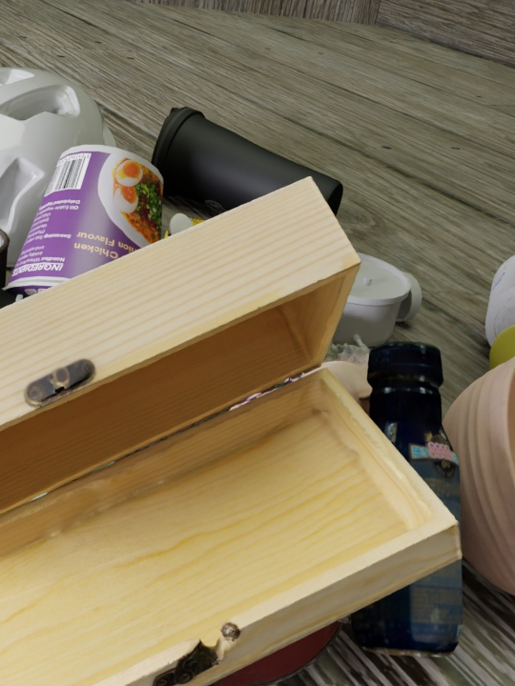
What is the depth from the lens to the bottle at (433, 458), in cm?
46.1
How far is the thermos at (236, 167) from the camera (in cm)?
101.6
